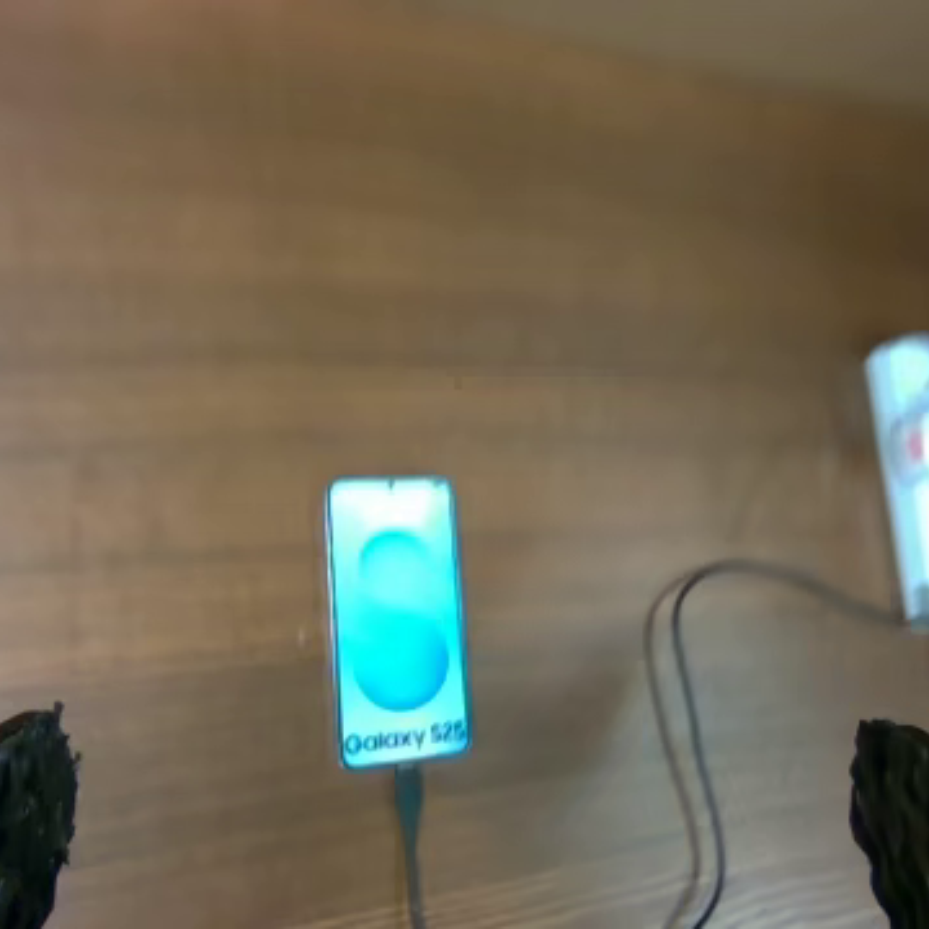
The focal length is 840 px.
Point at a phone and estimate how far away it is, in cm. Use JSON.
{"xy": [393, 543], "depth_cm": 44.6}
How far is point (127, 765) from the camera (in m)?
0.383
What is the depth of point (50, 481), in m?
0.394
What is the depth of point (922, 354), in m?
0.604
